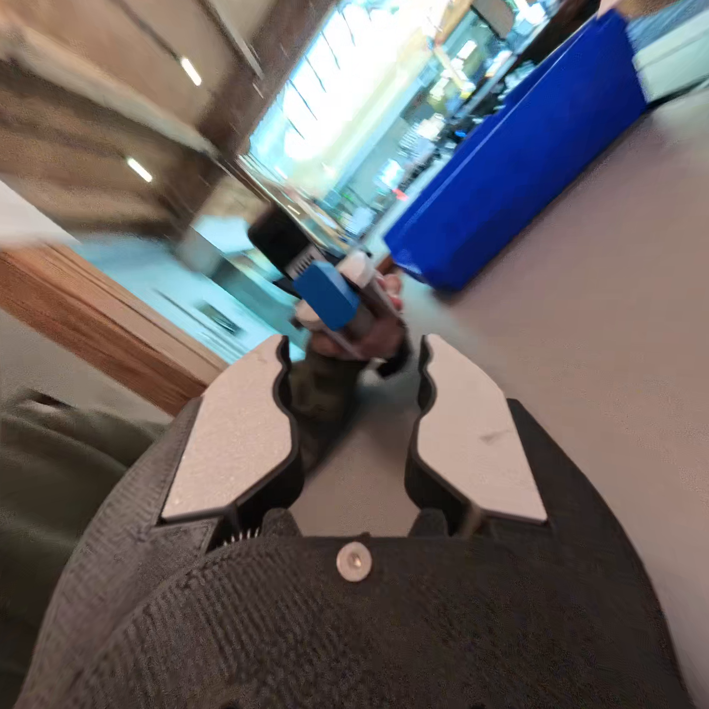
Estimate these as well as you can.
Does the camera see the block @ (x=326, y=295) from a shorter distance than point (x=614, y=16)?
yes
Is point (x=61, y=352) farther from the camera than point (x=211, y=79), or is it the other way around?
point (x=211, y=79)
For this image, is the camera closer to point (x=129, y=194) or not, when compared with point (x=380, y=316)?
no
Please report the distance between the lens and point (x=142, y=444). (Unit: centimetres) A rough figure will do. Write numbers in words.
thirty-nine centimetres
